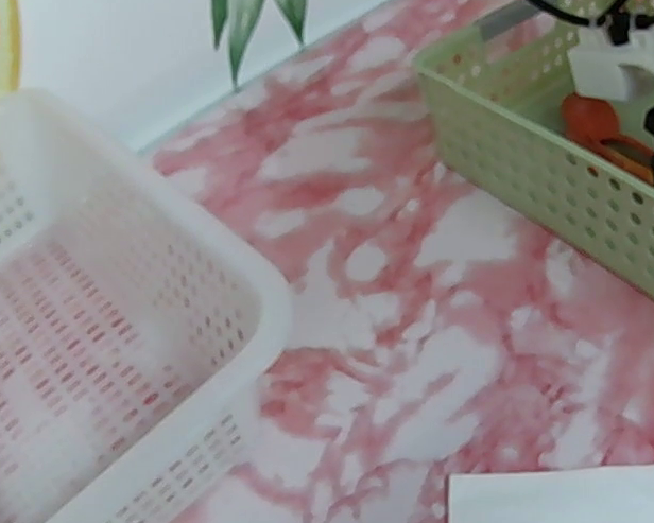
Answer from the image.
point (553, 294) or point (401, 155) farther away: point (401, 155)
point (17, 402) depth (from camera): 16 inches
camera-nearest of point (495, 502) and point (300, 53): point (495, 502)
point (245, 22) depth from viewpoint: 24 inches
